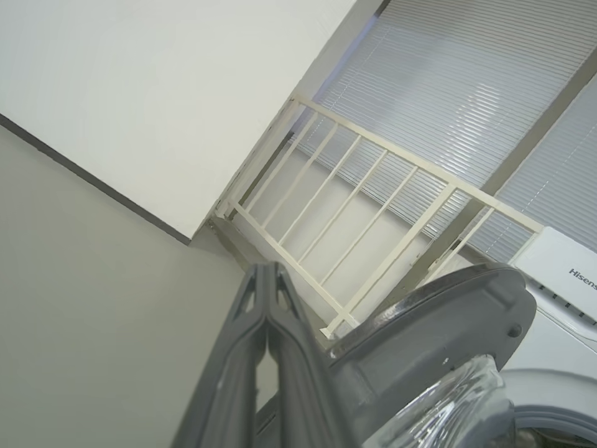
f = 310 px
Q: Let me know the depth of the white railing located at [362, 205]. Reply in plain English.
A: Looks like 4.4 ft.
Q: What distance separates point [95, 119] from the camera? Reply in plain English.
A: I'd say 3.9 ft.
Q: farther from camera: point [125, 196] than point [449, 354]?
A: Yes
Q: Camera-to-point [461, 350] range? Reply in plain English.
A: About 0.8 ft.
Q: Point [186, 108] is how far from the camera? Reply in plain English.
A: Around 4.1 ft.
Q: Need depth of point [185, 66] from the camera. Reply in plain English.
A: Around 3.9 ft.
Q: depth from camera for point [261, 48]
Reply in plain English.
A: 4.0 ft.
